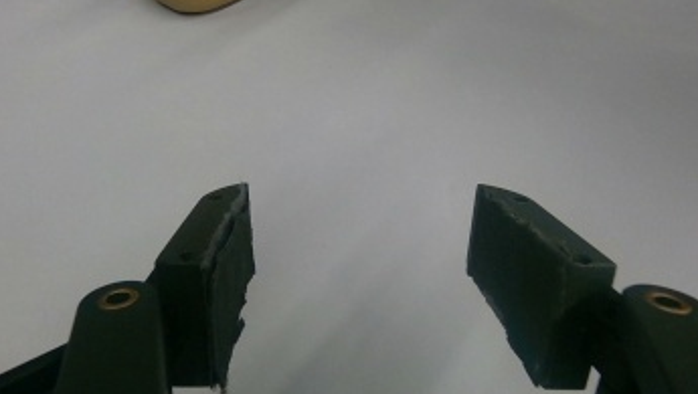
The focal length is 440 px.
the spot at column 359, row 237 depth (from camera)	190 mm
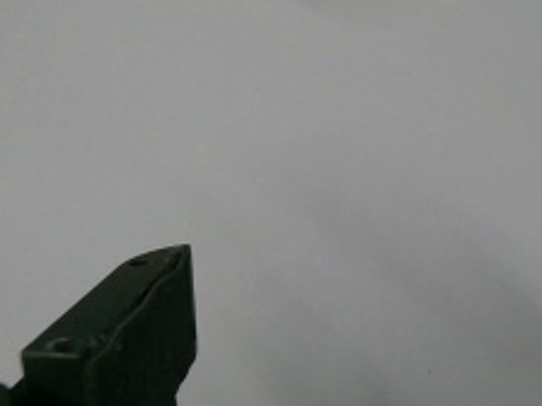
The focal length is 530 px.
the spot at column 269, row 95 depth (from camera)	229 mm
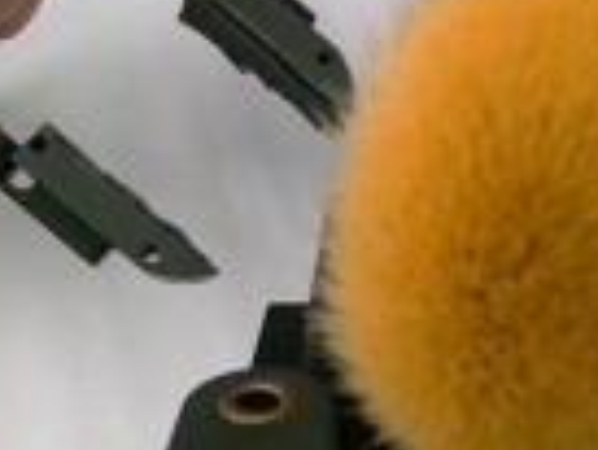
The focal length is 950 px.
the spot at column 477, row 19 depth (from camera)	62 mm
